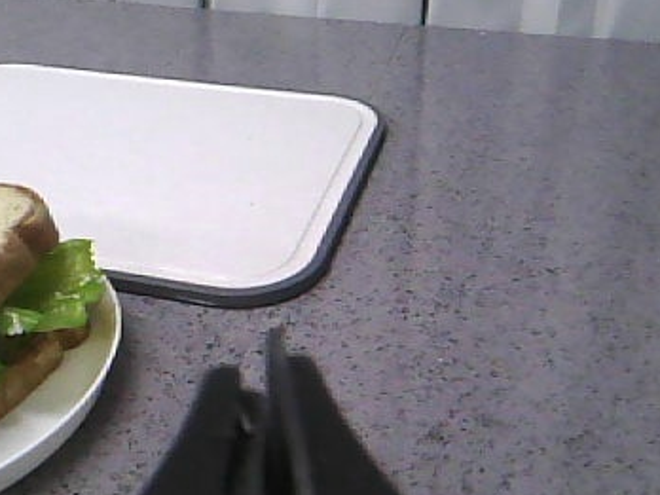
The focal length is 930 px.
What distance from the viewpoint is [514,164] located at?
561mm

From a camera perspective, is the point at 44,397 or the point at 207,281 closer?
the point at 44,397

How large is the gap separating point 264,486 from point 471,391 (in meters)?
0.298

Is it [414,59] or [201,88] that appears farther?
[414,59]

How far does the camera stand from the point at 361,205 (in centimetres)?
51.4

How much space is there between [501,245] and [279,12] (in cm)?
40.4

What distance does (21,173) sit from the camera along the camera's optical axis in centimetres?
52.5

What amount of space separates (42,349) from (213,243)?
0.392ft

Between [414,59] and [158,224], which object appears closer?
[158,224]

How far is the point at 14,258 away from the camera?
0.339m

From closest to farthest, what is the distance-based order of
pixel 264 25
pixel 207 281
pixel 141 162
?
pixel 207 281 → pixel 141 162 → pixel 264 25

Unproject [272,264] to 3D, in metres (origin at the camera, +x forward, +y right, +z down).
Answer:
(0.448, -0.028, 0.008)

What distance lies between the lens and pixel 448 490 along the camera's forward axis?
342 millimetres

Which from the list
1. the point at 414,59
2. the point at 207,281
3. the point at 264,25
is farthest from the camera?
the point at 264,25

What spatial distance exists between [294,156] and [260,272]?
127mm

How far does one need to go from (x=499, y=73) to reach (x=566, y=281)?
0.272m

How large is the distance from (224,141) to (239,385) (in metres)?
0.470

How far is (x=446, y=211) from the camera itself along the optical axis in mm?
512

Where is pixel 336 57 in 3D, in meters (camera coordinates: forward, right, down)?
(0.713, 0.005, -0.146)

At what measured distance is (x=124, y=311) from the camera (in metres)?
0.424

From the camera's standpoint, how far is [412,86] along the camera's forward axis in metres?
0.663

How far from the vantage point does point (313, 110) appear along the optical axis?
606 millimetres

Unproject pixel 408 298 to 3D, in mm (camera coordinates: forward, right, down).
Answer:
(440, 36, 23)
